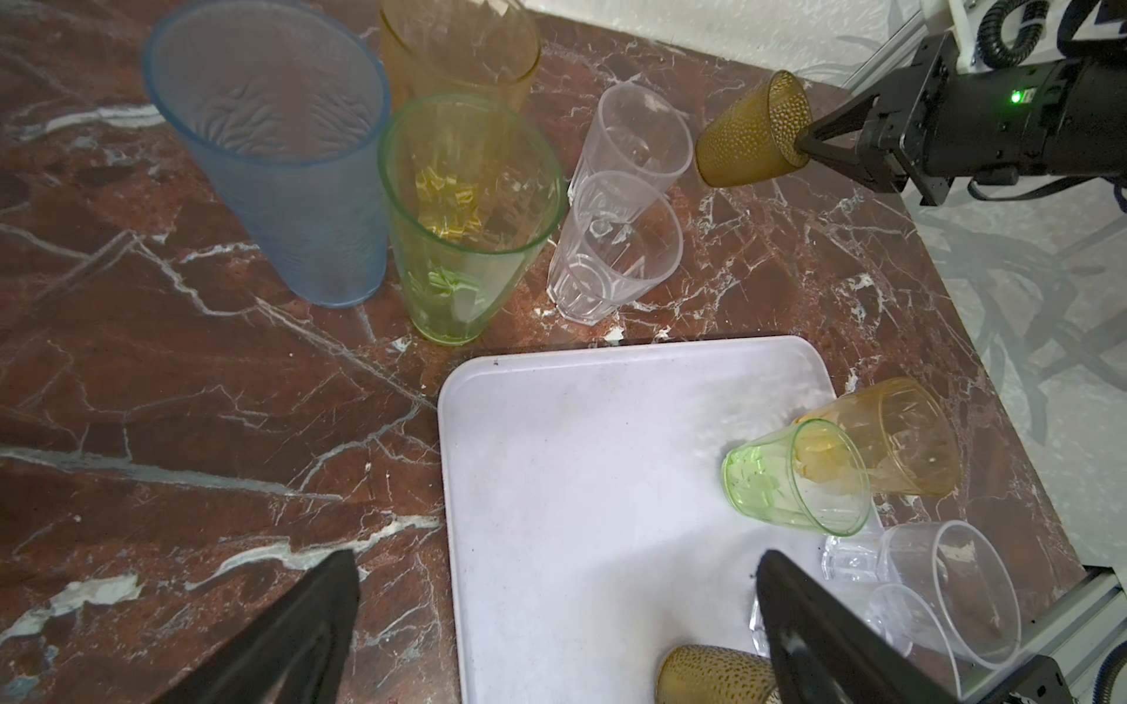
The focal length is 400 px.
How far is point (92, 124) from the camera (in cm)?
25.7
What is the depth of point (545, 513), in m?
0.275
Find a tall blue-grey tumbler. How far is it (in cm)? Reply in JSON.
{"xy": [264, 81], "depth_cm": 19.0}
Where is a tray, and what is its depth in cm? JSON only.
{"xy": [604, 551], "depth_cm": 28.1}
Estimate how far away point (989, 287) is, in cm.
57.3
